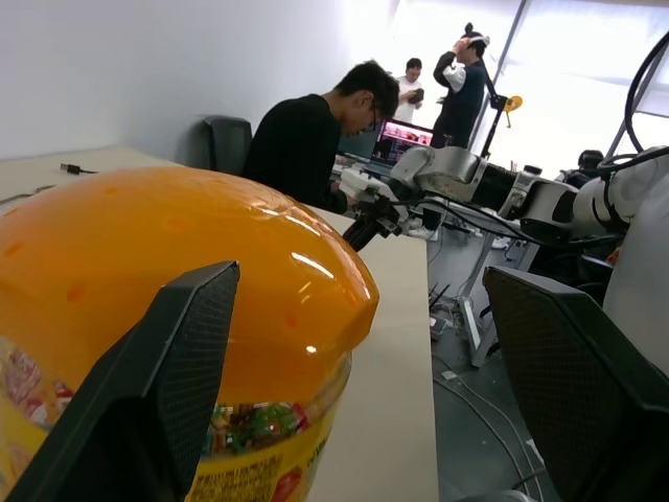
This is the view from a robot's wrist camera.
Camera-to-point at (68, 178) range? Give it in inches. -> 28.0 in
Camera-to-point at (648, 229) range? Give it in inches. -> 13.3 in
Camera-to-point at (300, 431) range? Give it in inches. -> 5.3 in
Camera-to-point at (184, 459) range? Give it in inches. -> 2.6 in
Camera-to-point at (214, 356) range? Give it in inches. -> 3.3 in
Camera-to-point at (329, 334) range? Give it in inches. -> 5.2 in
